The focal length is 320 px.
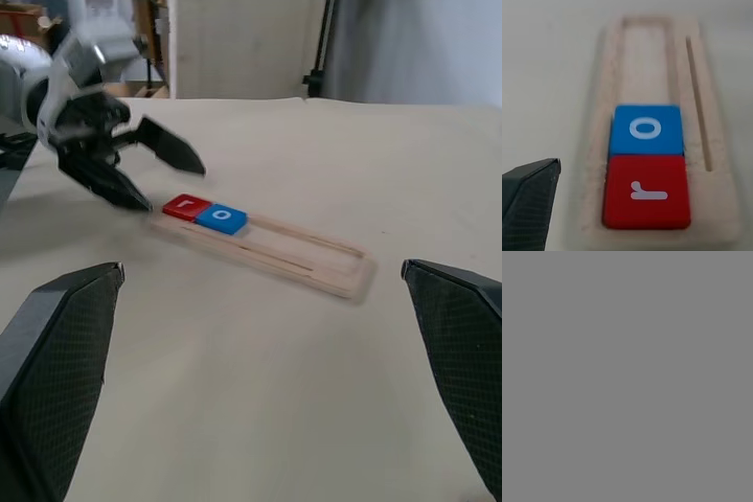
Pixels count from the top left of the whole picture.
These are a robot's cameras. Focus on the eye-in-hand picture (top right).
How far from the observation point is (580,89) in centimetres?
19.5

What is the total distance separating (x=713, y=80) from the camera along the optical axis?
0.638 feet

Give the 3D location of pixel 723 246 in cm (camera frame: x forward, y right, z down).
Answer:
(11.6, 3.7, 4.7)

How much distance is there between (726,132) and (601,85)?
3.16 inches

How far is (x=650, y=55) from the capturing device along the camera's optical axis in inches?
8.53

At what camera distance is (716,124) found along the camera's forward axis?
0.164 meters

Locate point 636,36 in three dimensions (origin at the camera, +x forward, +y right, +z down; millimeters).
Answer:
(236, 7, -64)

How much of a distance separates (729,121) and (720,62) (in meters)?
0.056

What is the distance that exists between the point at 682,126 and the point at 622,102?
0.040 m

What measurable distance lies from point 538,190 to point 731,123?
11.6cm

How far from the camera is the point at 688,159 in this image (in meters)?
0.146

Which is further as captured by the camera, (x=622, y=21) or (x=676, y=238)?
(x=622, y=21)

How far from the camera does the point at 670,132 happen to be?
14.6 cm

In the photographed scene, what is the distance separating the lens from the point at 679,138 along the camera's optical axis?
14.3 centimetres

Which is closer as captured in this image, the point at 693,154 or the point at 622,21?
the point at 693,154

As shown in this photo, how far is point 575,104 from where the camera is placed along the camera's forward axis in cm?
18.4

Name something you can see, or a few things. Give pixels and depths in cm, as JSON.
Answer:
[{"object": "wooden tray", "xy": [658, 231], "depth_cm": 11.9}]
